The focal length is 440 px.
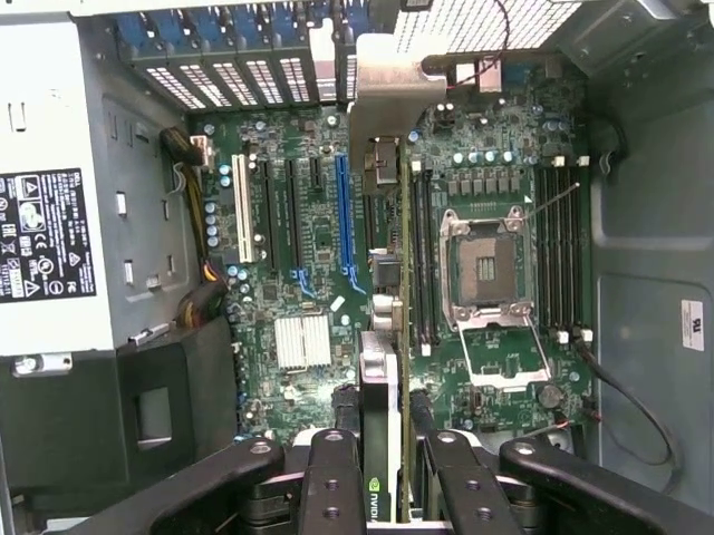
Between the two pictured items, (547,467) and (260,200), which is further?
(260,200)

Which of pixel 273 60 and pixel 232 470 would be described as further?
pixel 273 60

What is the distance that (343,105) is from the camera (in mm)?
356

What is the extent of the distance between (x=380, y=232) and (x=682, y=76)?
0.717 ft

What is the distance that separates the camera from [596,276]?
36.5 cm

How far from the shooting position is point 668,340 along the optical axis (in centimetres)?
28.8

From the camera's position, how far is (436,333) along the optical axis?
0.364 meters

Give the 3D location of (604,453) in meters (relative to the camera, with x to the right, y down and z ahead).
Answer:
(0.212, 0.154, 0.370)

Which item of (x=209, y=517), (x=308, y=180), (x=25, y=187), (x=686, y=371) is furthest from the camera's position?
(x=308, y=180)

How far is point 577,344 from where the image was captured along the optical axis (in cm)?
35.9

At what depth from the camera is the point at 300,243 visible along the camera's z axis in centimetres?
36.1

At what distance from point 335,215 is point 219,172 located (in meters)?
0.101

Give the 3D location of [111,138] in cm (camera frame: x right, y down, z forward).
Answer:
(-13.2, -7.3, 23.5)

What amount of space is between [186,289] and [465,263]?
0.222 metres

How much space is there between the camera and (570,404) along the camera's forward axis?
379 millimetres

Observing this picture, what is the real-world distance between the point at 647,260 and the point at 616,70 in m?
0.132

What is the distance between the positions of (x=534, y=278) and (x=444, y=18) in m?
0.214

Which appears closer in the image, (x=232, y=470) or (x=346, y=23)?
(x=232, y=470)

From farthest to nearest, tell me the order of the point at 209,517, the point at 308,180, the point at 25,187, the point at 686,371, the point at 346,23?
1. the point at 308,180
2. the point at 686,371
3. the point at 346,23
4. the point at 25,187
5. the point at 209,517

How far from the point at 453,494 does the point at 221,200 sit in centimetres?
31.8

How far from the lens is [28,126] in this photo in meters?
0.213

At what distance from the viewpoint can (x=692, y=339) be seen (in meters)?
0.267

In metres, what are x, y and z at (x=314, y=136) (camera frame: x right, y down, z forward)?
(-0.034, -0.111, 0.357)
